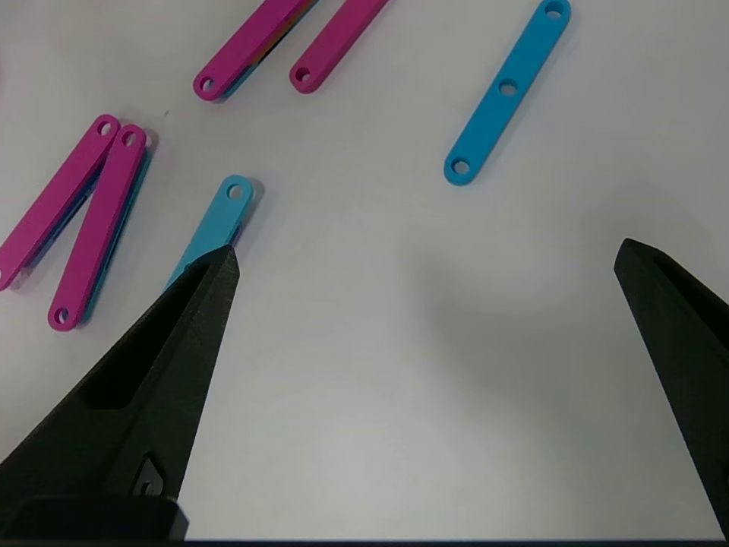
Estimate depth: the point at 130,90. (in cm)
~32.9 centimetres
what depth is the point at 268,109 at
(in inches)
~11.8 inches
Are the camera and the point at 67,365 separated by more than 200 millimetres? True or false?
true
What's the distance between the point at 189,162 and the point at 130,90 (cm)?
~7.3 centimetres
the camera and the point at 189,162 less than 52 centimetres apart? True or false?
true
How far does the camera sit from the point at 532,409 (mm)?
~232 millimetres
